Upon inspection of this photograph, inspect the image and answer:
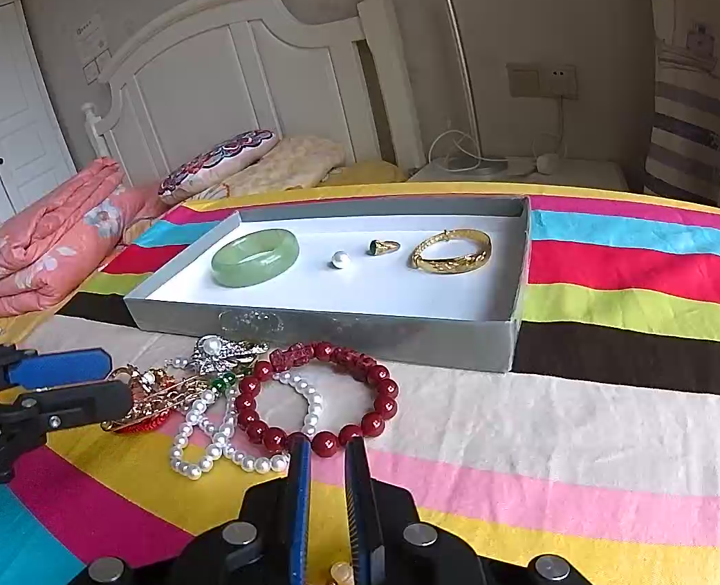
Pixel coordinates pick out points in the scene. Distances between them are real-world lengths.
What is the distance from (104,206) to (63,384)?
1182 mm

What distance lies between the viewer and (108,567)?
0.05 meters

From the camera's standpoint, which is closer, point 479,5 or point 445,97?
point 479,5

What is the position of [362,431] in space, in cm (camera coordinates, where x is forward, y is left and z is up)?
(18.5, -0.2, -6.2)

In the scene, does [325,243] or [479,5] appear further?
[479,5]

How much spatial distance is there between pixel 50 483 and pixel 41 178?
235.2cm

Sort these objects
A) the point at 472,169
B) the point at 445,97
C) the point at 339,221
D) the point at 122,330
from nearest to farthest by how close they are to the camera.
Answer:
the point at 122,330 < the point at 339,221 < the point at 472,169 < the point at 445,97

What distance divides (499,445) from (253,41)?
1330 mm

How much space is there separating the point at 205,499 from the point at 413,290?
18.5 centimetres

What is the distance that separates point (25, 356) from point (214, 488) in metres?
0.13

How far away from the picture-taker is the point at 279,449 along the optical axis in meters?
0.18

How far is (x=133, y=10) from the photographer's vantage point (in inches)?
49.33

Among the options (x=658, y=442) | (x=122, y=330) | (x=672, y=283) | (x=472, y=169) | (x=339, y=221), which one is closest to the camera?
(x=658, y=442)

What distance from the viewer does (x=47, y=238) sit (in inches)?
37.17

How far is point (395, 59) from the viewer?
991 mm

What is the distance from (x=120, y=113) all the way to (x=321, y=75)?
1022 millimetres

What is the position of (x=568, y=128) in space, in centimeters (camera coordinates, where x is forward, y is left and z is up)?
(92.7, -52.6, 42.3)

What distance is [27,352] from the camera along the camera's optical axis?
7.08 inches

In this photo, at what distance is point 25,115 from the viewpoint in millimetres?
1637

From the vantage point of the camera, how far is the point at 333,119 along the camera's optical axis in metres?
1.18

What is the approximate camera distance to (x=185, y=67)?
4.178 ft

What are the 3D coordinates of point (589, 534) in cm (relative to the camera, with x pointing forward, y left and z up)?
(12.3, -8.9, -8.5)

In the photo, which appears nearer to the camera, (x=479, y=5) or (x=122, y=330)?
(x=122, y=330)
